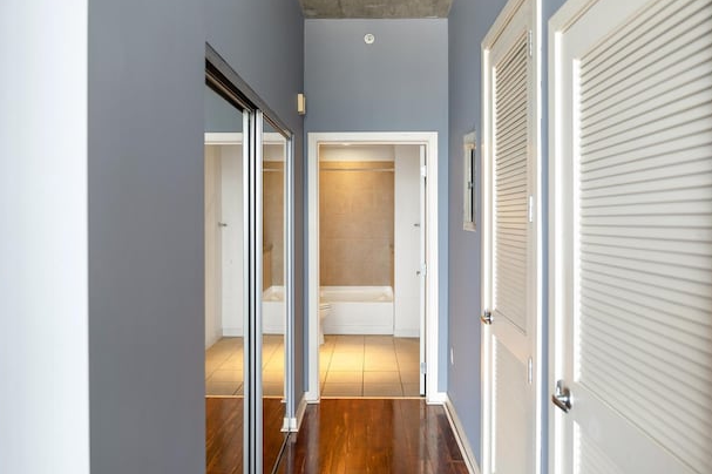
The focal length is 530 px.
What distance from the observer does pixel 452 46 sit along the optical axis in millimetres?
3824

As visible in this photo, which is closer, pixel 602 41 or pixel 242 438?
pixel 602 41

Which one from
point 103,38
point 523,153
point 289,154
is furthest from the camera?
point 289,154

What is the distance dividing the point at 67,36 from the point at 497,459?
2.34 meters

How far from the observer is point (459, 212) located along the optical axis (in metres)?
3.48

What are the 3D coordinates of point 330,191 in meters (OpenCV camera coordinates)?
(-0.35, -0.61, 7.08)

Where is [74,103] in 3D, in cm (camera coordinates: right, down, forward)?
(-48, -23, 90)

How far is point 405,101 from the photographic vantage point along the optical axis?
13.4ft

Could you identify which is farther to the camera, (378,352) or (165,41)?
(378,352)

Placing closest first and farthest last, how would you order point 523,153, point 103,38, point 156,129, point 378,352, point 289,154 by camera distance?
1. point 103,38
2. point 156,129
3. point 523,153
4. point 289,154
5. point 378,352

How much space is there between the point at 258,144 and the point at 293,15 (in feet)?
4.62

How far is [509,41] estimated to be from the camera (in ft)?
7.07

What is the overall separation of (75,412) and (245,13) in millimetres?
1663

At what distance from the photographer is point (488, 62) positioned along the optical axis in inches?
102

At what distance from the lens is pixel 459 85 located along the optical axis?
3.50m

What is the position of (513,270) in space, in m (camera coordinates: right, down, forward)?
(0.64, 0.14, 2.15)

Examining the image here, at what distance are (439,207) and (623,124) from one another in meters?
2.81

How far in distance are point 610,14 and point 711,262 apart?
66cm

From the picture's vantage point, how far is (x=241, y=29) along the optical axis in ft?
6.60

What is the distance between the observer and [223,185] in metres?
1.94

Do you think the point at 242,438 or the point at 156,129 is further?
the point at 242,438

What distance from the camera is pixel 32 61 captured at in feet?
2.97

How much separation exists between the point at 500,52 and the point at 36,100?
6.39 feet
